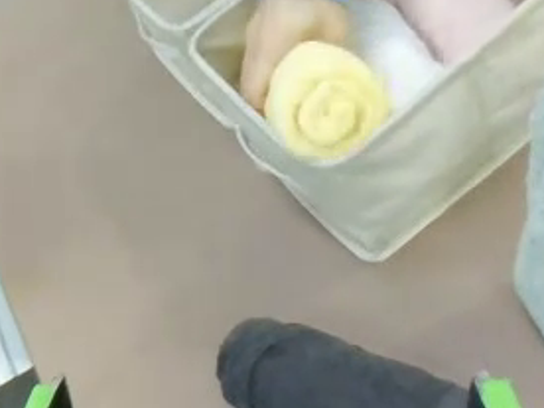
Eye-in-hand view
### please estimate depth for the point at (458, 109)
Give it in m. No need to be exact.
0.51 metres

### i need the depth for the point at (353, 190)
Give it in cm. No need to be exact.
51 centimetres

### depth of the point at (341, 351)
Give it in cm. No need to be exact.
48 centimetres

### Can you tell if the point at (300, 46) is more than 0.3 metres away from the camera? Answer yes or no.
yes

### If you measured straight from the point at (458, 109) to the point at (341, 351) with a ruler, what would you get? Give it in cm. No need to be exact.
19 centimetres

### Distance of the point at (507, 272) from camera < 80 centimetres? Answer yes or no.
yes

